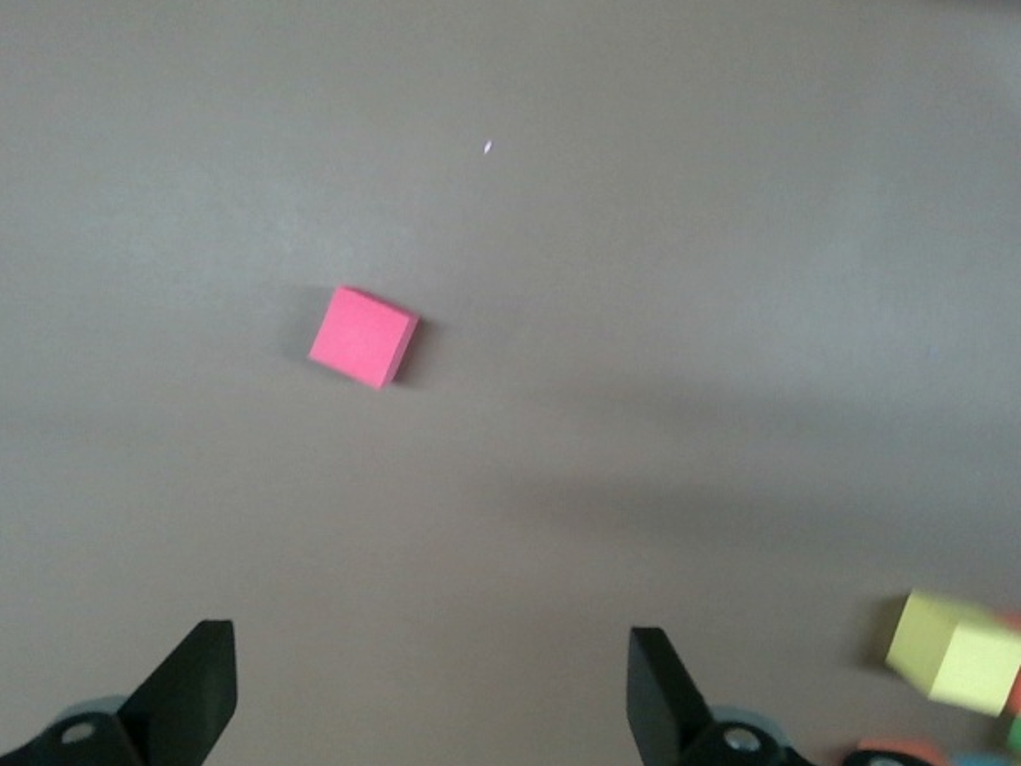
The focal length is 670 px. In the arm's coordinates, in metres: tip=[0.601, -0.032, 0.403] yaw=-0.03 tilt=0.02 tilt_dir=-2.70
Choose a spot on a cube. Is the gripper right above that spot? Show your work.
Cube: at (363, 337)
Where the gripper would land: (472, 435)
Gap right in the image ≈ -0.079 m
Gap up in the image ≈ 0.084 m
Image right, in the arm's axes = (cos(yaw), sin(yaw)) = (cos(-0.03), sin(-0.03)) = (1.000, -0.030)
Image up, in the arm's axes = (-sin(yaw), cos(yaw)) = (0.030, 1.000)
Move = gap right × image right + gap up × image up = -0.079 × (1.000, -0.030) + 0.084 × (0.030, 1.000) = (-0.076, 0.086) m
New position = tip + move = (0.601, -0.032) + (-0.076, 0.086) = (0.525, 0.054) m
Length of the move = √((-0.076)² + 0.086²) = 0.115 m
Lined up (within 0.02 m)? 0.115 ≥ 0.02, so no
